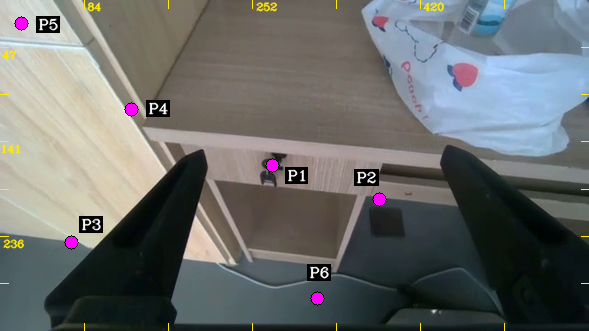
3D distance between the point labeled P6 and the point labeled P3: 92.3 centimetres
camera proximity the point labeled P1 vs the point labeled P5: The point labeled P5
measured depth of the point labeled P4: 39.2 centimetres
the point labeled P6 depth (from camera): 94.4 centimetres
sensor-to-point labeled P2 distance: 113.3 centimetres
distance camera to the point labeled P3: 112.2 centimetres
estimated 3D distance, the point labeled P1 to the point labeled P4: 19.7 centimetres
